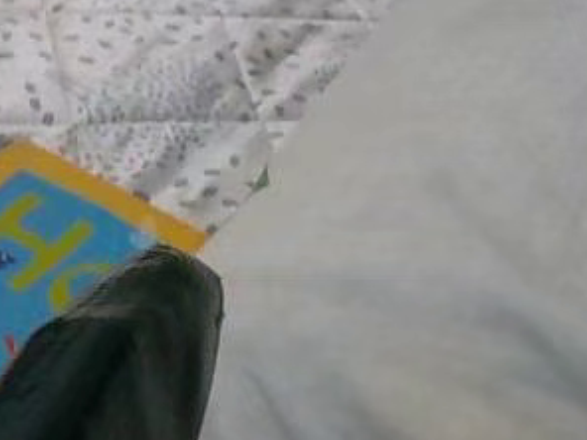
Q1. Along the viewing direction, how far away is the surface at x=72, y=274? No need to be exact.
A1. roughly 353 mm

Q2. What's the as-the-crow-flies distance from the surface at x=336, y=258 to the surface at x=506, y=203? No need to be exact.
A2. roughly 47 mm

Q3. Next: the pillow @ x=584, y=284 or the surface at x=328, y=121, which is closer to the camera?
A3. the pillow @ x=584, y=284

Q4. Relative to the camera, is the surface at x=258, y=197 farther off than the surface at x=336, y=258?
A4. yes

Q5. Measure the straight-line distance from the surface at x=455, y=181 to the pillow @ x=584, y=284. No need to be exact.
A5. roughly 52 mm

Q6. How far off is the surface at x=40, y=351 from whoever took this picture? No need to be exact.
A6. roughly 75 mm

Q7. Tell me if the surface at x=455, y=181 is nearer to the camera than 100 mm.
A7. no

